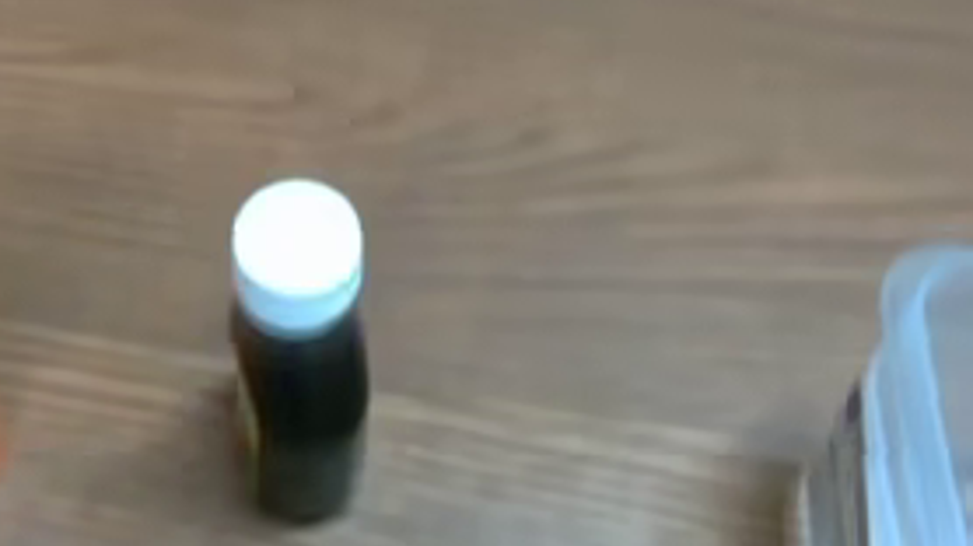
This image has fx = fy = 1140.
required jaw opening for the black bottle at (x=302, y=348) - 30 millimetres.
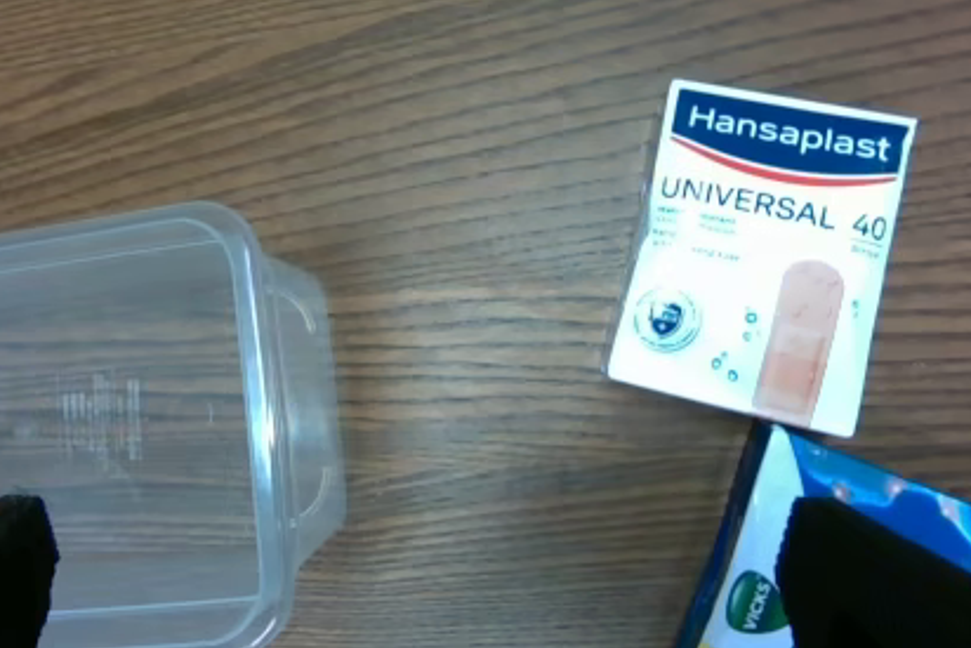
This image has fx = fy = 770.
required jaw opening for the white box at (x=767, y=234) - 76 millimetres.
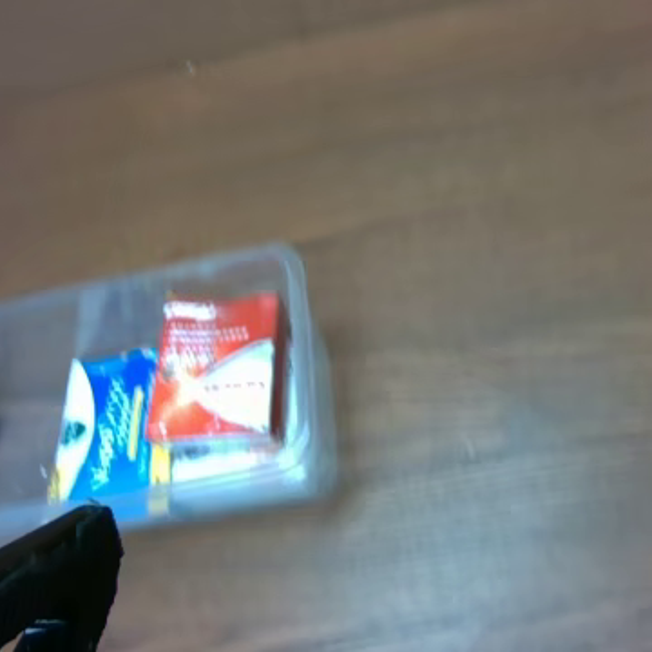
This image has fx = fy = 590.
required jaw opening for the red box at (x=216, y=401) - 71 millimetres.
